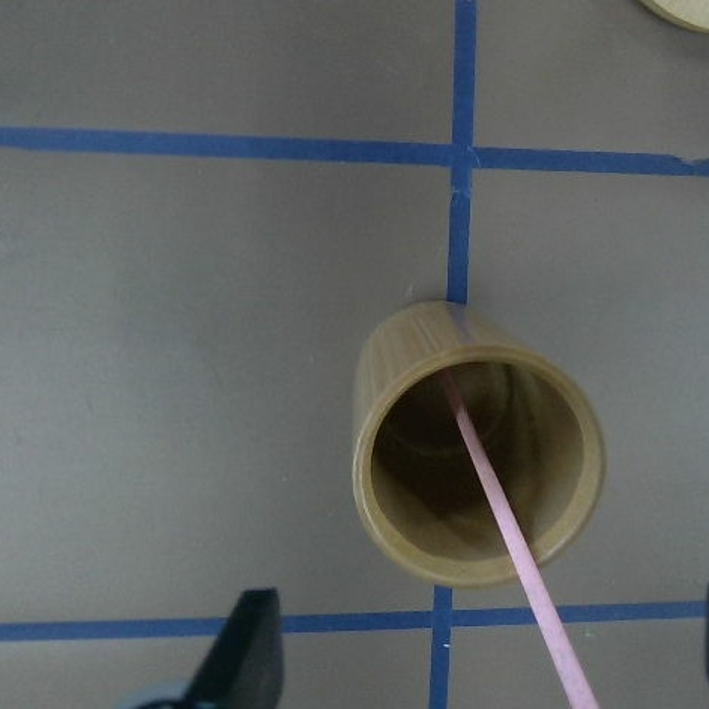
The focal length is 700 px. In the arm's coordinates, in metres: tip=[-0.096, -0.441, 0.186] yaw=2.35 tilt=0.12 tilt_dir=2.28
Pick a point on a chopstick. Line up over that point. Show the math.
Chopstick: pixel (511, 534)
Where the gripper would land: (419, 424)
Error right in the image ~ 0.021 m
Error up in the image ~ -0.013 m
Image right, in the arm's axes = (cos(yaw), sin(yaw)) = (cos(2.35), sin(2.35)) = (-0.703, 0.711)
Image up, in the arm's axes = (-sin(yaw), cos(yaw)) = (-0.711, -0.703)
Move = error right * image right + error up * image up = 0.021 * (-0.703, 0.711) + (-0.013) * (-0.711, -0.703) = (-0.006, 0.024) m
New position = tip + move = (-0.096, -0.441) + (-0.006, 0.024) = (-0.102, -0.417) m
Distance to move = sqrt((-0.006)**2 + 0.024**2) = 0.025 m
Already lined up (within 0.02 m)? 0.025 >= 0.02, so no
